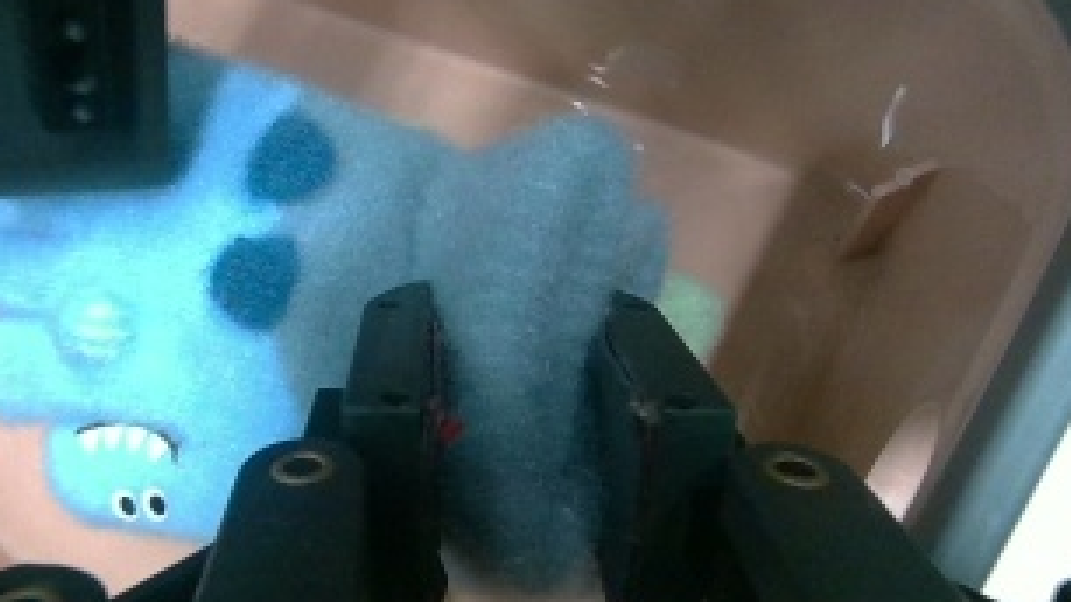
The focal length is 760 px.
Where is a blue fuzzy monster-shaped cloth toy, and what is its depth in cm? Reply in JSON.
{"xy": [173, 299], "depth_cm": 10.1}
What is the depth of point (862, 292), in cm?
14.8
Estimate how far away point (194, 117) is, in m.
0.102
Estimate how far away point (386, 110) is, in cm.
19.3
